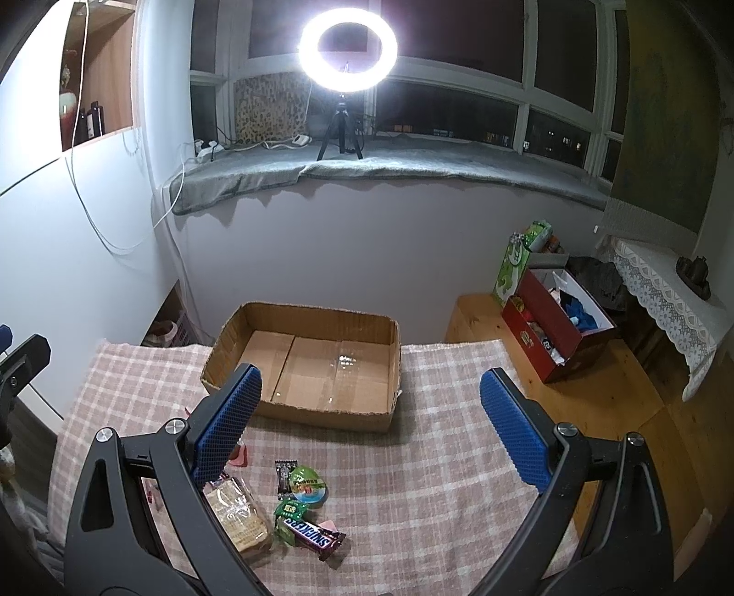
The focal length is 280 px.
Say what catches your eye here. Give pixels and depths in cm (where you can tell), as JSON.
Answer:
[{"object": "tripod", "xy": [342, 122], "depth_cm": 71.0}, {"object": "green carton", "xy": [515, 266], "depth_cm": 83.5}, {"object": "shallow cardboard box", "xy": [321, 362], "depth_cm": 42.7}, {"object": "wrapped sandwich", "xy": [236, 516]}, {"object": "red box", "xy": [557, 329], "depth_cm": 65.1}, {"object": "checked cloth", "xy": [435, 481], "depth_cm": 28.3}]

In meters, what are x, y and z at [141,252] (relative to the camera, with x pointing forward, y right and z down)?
(0.586, -0.624, -0.102)

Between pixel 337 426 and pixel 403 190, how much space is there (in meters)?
0.610

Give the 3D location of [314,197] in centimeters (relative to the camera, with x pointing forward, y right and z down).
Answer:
(71.4, -14.4, -24.5)

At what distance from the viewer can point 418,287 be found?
0.932 m

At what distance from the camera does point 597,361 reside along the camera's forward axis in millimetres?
709

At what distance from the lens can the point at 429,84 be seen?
1134 mm

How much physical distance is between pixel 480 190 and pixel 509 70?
1.107 meters

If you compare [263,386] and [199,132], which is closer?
[263,386]

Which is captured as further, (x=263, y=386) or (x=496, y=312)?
(x=496, y=312)

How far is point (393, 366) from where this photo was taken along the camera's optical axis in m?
0.400

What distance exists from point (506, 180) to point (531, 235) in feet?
0.641

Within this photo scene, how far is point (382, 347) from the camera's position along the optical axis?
452 mm

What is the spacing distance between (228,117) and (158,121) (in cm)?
64.1

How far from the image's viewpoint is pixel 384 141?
106.7 centimetres

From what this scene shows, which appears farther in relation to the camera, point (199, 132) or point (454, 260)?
point (199, 132)

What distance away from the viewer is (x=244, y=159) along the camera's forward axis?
780 mm

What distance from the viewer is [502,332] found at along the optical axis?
2.727ft
